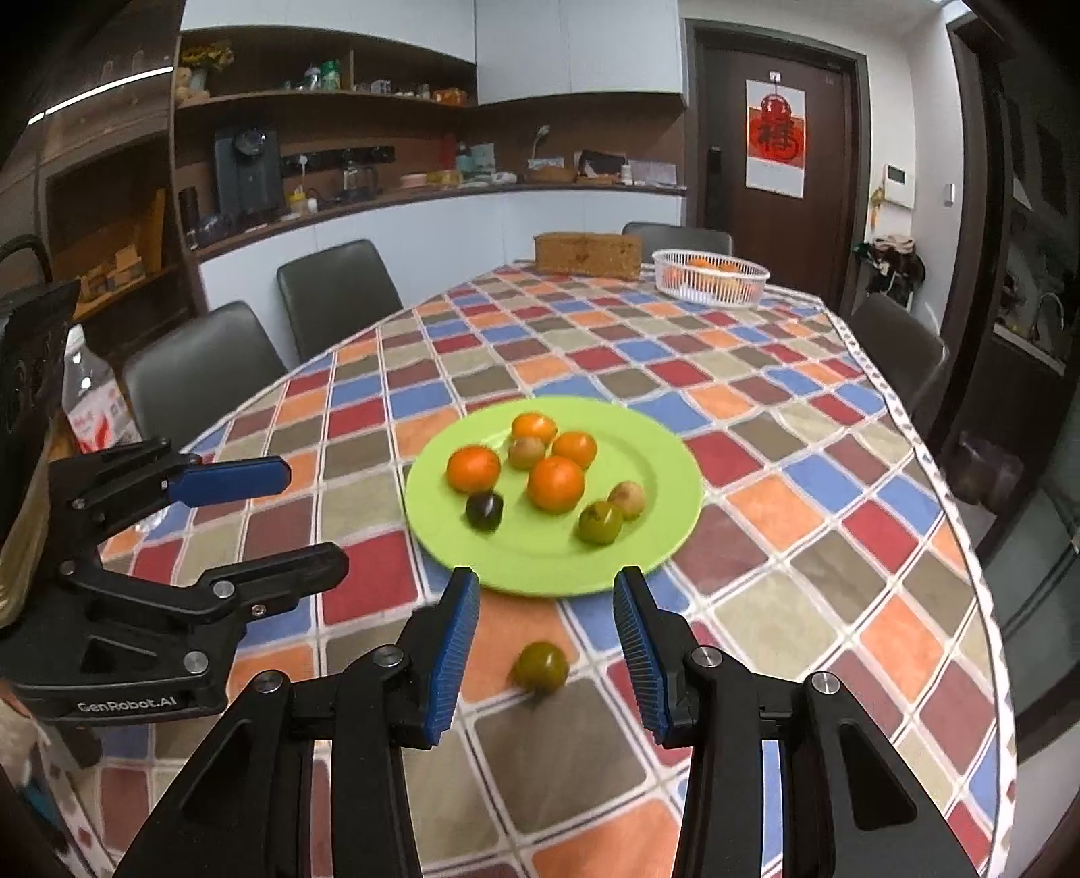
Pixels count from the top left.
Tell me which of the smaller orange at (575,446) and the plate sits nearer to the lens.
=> Between the smaller orange at (575,446) and the plate, the one closer to the camera is the plate.
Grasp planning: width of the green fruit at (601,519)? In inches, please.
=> Edge to edge, the green fruit at (601,519) spans 1.1 inches.
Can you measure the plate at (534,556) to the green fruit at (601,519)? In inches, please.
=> The plate at (534,556) and the green fruit at (601,519) are 1.9 inches apart.
